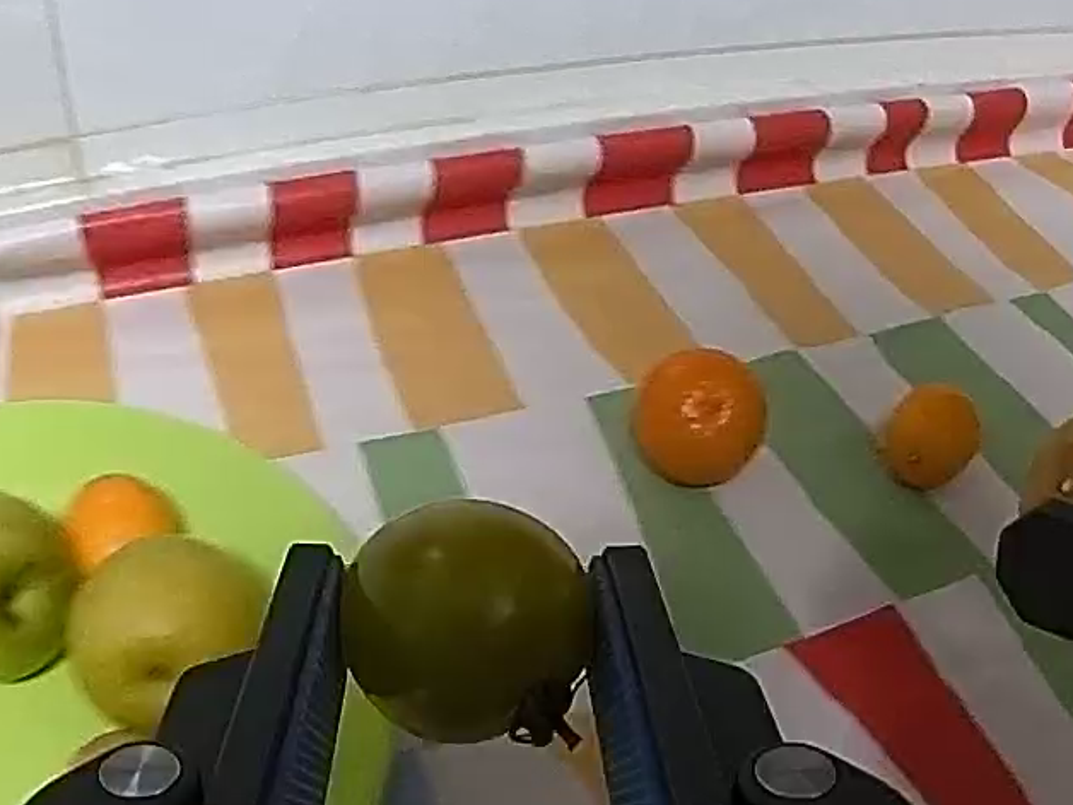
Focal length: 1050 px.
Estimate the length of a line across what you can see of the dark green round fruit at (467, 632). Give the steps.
Real size ~ 2.8 cm
Edges: (464, 745), (471, 499)
Apparent size = sqrt((471 - 464)**2 + (745 - 499)**2) = 246 px
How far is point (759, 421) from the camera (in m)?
0.309
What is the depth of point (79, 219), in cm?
38.2
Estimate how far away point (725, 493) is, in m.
0.317
